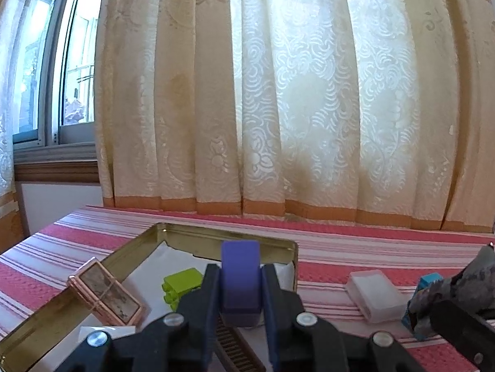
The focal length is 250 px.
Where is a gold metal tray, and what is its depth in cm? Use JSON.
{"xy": [58, 318], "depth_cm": 16.7}
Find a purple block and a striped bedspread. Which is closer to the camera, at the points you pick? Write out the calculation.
Purple block: at (241, 256), depth ≈ 12.0 cm
Striped bedspread: at (327, 256), depth ≈ 38.1 cm
Comparison: 12.0 < 38.1
Closer: purple block
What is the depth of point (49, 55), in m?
0.542
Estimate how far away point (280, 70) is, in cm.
46.3
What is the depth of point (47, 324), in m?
0.153
